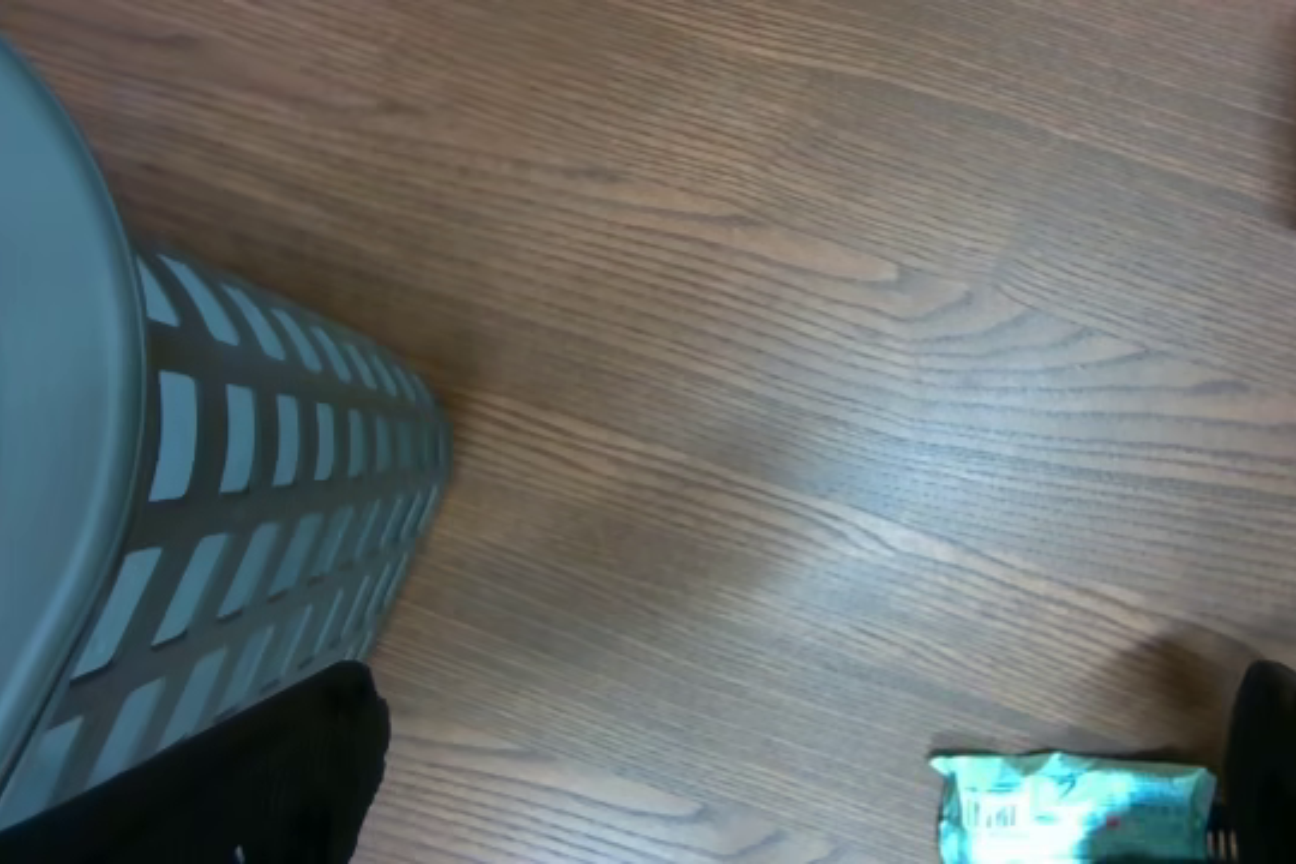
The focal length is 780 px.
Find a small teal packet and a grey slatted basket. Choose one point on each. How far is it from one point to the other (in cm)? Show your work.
Small teal packet: pixel (1052, 807), depth ≈ 36.7 cm
Grey slatted basket: pixel (224, 440), depth ≈ 17.4 cm
Gap across the image ≈ 31.2 cm
Depth gap = 36.7 − 17.4 = 19.3 cm
Distance = √(gap across the image² + depth gap²) = √(31.2² + 19.3²) = 36.7 cm
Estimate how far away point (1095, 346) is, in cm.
39.0
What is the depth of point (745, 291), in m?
0.387
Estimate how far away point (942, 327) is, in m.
0.388
